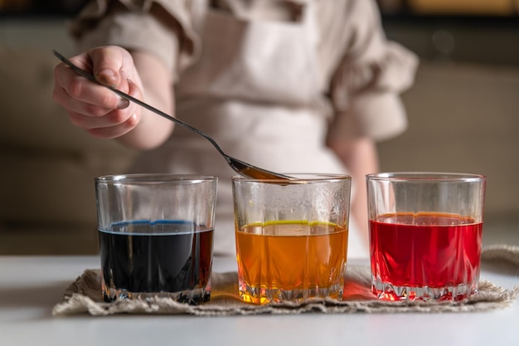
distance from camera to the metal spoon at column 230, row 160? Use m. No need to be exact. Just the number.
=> 0.66
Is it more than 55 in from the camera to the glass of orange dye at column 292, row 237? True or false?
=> False.
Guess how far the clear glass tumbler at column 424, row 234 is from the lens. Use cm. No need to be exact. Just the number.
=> 61
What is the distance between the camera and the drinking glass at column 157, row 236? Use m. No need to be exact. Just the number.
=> 0.60
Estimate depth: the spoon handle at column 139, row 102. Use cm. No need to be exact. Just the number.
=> 61
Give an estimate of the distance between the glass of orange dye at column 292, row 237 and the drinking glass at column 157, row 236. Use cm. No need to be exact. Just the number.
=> 9
